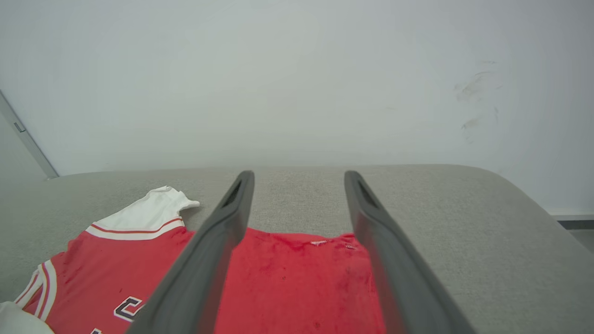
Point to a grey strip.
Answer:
(28,139)

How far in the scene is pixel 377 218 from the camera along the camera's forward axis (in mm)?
78

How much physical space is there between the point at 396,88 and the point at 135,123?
74.0 centimetres

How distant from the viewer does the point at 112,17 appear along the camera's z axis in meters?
0.538

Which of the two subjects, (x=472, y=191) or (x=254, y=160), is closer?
(x=472, y=191)

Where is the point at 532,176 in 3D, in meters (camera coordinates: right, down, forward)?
(0.644, 0.030, 0.586)

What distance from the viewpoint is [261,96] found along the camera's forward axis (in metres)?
0.584

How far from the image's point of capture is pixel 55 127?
2.424 feet

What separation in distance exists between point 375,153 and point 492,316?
45.4cm

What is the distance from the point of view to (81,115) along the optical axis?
2.284 ft

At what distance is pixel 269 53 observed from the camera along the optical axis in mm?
532

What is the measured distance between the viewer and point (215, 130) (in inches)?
25.57

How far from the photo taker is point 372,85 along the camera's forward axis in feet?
1.758

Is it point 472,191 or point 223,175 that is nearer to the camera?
point 472,191

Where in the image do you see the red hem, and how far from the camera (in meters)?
(296, 237), 0.289 meters

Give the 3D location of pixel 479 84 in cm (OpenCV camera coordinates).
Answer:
(41.7, -18.4, 50.2)

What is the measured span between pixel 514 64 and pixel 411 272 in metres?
0.656

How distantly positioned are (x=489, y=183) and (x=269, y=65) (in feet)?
1.673

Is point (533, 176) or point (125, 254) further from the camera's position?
point (533, 176)
